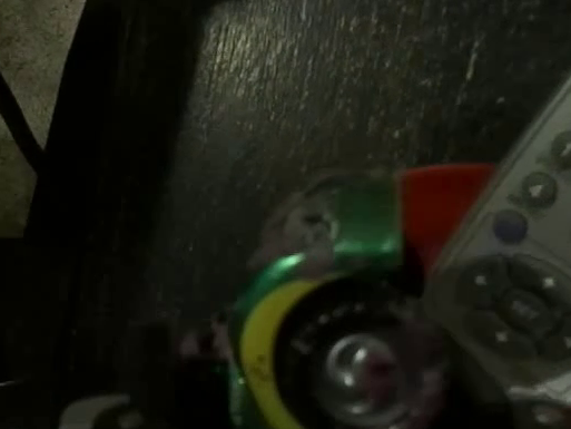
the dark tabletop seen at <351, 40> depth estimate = 27.6 centimeters
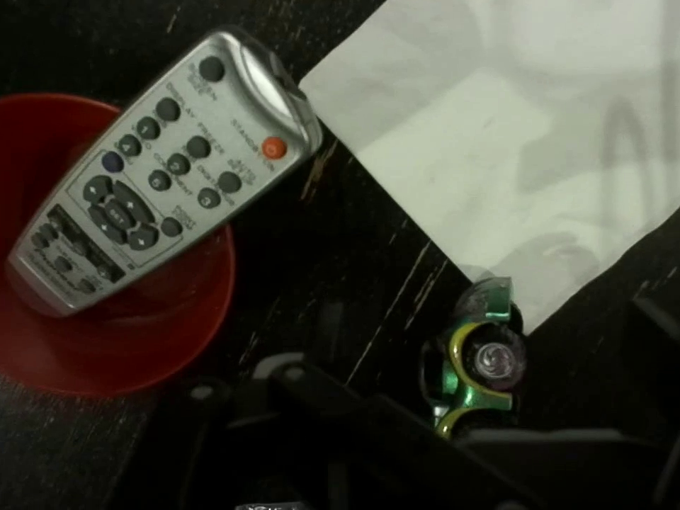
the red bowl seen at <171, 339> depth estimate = 24.0 centimeters
